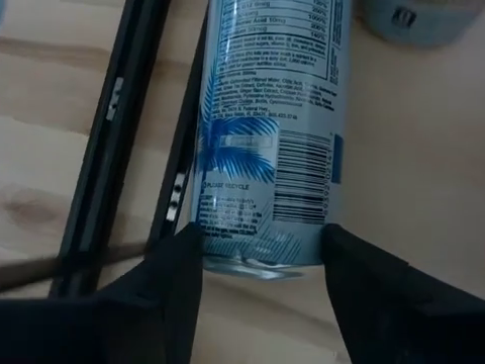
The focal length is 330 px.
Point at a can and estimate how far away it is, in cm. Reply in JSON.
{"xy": [272, 100], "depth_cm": 10.4}
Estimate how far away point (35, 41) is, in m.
0.215
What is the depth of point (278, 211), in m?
0.101
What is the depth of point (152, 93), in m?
0.194
